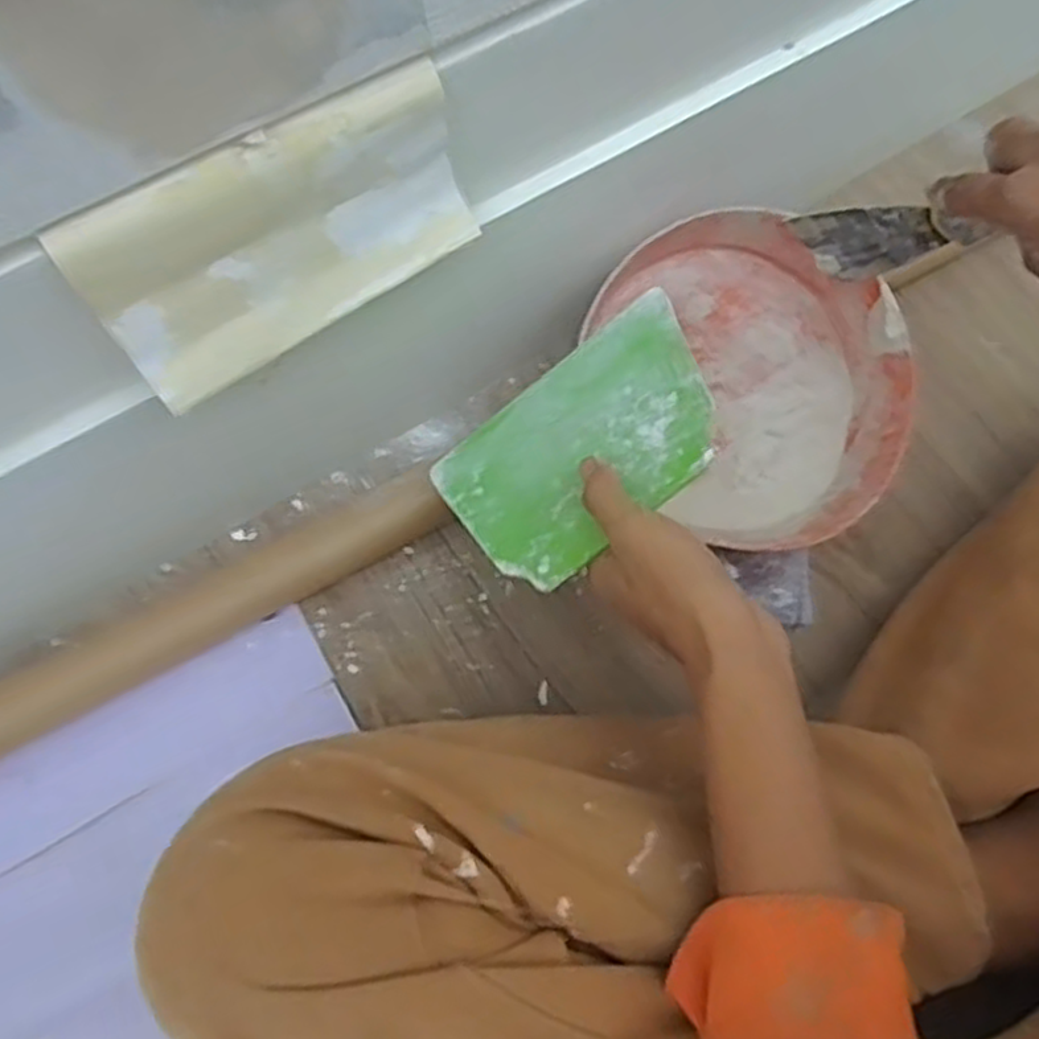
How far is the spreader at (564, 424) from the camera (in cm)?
50.2
